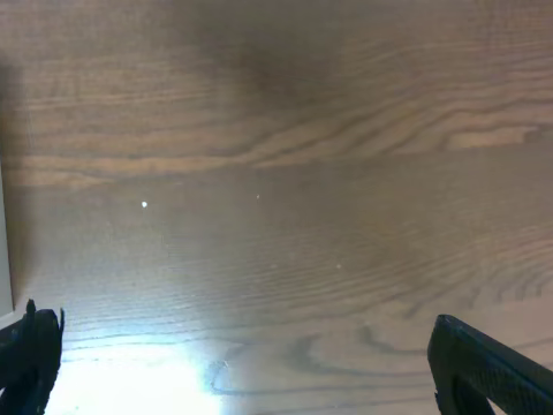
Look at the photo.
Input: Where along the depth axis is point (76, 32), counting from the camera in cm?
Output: Maybe 35.8 cm.
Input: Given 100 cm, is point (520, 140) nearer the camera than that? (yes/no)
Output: yes
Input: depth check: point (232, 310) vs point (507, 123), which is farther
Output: That would be point (507, 123).
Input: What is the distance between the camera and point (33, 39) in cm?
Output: 34.8 cm or so.
